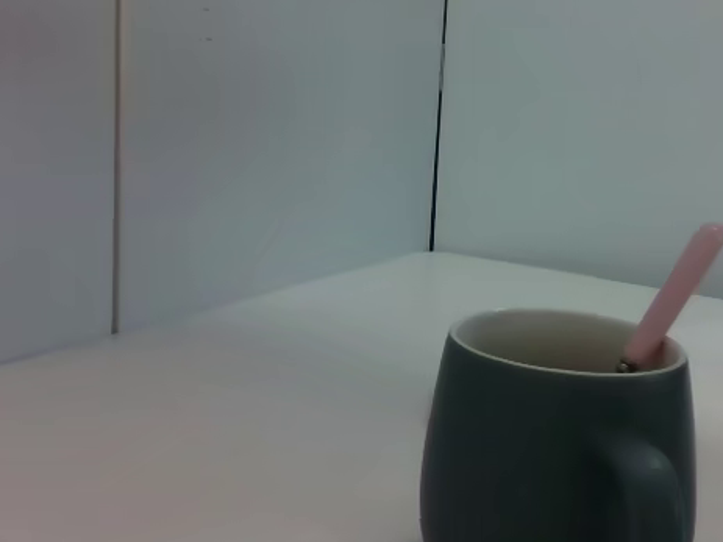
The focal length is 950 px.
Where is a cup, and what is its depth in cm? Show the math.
Location: (553, 456)
Edge pixels: (427, 439), (692, 439)
Span in pixels = 692 - 427 = 265 px
True span ≈ 8.5 cm
Depth = focal length × true span / span in pixels = 950 × 8.5 / 265 = 30.5 cm
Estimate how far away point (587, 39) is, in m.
0.867
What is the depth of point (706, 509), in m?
0.409
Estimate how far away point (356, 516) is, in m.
0.388
